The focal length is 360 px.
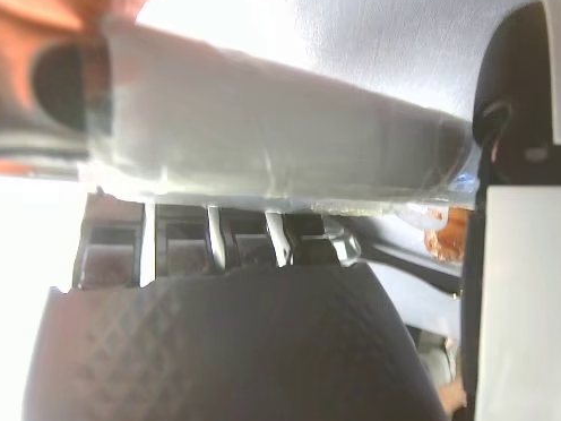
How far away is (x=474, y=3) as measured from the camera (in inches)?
4.87

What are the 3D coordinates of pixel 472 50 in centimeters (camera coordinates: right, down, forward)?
(8.0, -6.7, 14.1)

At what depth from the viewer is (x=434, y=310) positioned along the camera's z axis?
0.55 metres

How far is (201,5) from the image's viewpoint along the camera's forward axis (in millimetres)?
178

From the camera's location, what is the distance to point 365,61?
0.17m

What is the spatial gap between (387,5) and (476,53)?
0.04 meters

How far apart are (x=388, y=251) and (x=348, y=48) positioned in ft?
0.75

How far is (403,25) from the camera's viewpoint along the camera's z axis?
0.14 m

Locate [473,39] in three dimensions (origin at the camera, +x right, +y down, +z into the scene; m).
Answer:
(0.078, -0.069, 0.136)

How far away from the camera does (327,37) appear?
16.6cm

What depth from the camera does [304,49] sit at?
0.18 metres

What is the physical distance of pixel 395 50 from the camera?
0.16m

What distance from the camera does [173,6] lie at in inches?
7.31

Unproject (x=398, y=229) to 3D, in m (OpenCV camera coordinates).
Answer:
(0.104, 0.016, 0.307)
